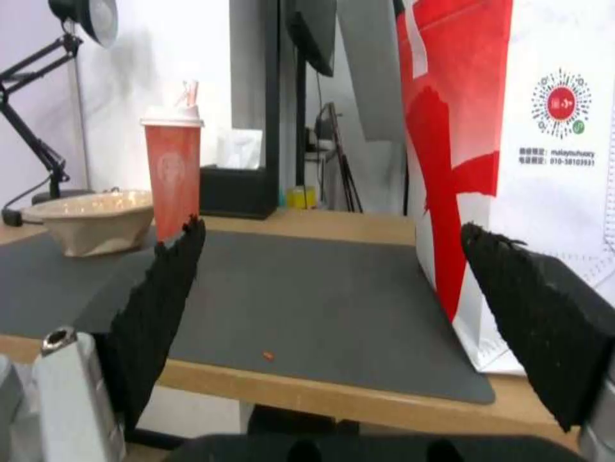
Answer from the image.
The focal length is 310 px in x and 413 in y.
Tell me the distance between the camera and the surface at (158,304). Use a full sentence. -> The distance from the camera to the surface at (158,304) is 86 millimetres.
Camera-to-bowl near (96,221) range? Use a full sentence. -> The bowl near (96,221) appears at a camera distance of 513 millimetres.
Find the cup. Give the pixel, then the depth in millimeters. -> (173,176), 452 millimetres
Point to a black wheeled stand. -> I can't tell, because I don't see any black wheeled stand.
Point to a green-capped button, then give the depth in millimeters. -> There isn't a green-capped button in this view.
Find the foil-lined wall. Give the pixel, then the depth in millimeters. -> I can't see the foil-lined wall here.
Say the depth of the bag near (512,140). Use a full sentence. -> The image puts the bag near (512,140) at a depth of 277 millimetres.
